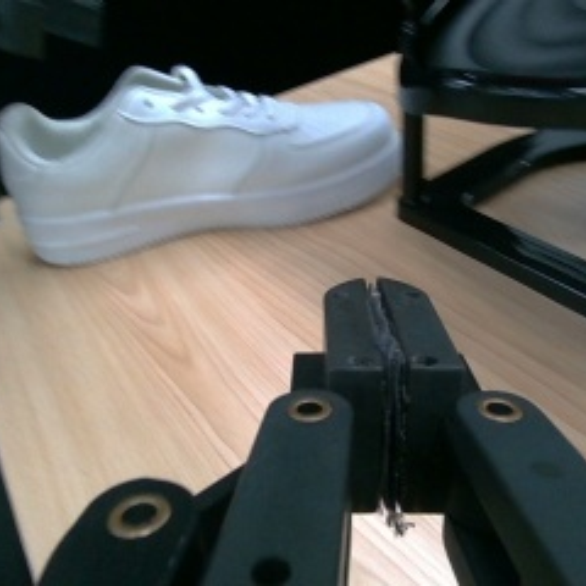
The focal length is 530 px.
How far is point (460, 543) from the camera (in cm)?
7.1
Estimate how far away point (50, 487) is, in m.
0.239
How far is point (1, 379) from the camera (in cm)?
29.5
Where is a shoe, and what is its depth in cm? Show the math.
Pixel: (191, 157)
Edges: (5, 185), (386, 113)
Size in the image = √((386 − 5)² + (185 − 113)²) = 388 px
Real size ≈ 25.9 cm
Distance from the camera = focal length × real size ÷ size in the image = 530 × 25.9 ÷ 388 = 35.4 cm
